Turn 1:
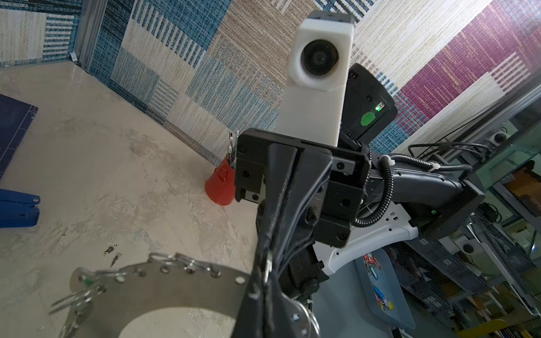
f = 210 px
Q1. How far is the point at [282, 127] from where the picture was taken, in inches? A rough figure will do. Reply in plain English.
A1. It's about 7 in away.

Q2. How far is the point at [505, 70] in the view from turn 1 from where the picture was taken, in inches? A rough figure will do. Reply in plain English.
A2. Roughly 22 in from the viewpoint.

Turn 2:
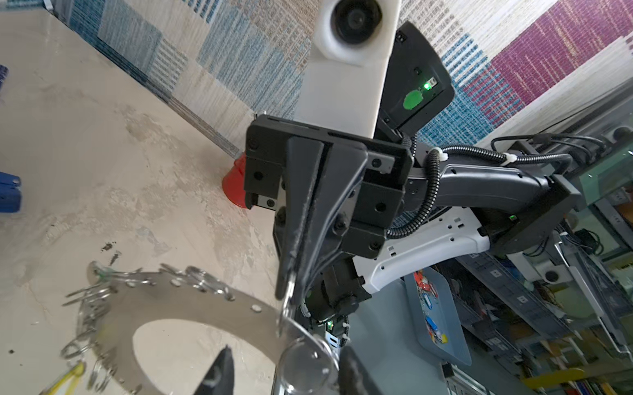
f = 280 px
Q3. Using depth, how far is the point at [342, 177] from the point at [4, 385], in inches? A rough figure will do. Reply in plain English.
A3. approx 14 in

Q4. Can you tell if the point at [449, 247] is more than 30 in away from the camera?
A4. No.

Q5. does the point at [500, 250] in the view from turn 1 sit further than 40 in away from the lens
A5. No.

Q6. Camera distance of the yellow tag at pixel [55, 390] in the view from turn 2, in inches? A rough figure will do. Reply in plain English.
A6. I'd say 9 in.

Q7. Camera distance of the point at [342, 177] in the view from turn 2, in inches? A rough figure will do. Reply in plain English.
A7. It's roughly 6 in from the lens.

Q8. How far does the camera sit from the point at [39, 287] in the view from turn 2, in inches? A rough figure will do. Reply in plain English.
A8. Its depth is about 11 in.

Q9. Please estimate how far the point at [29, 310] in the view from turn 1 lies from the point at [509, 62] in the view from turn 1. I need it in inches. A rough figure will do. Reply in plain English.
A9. That's roughly 40 in.

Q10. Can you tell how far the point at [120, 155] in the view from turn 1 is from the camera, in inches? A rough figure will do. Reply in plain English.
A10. Close to 19 in.

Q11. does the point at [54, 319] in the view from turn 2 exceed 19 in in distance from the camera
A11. No.

